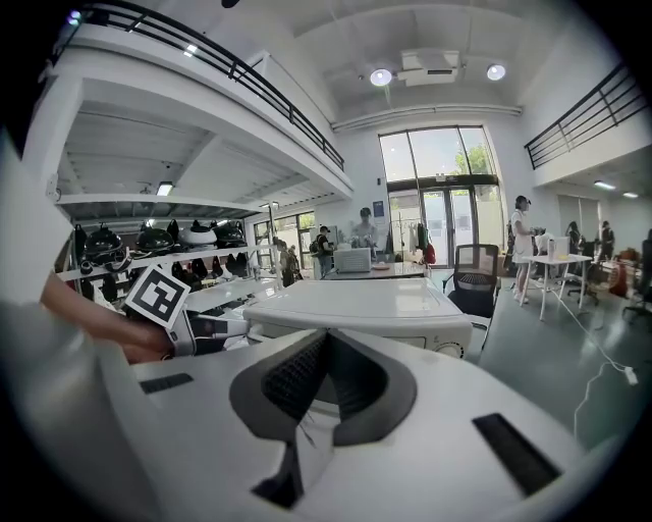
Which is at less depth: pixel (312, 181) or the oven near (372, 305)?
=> the oven near (372, 305)
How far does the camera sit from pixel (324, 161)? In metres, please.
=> 2.724 metres
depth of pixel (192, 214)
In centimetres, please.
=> 129.2 centimetres
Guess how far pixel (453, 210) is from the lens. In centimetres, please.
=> 357.3 centimetres
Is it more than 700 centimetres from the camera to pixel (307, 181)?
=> no
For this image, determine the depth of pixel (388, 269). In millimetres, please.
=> 1788 millimetres
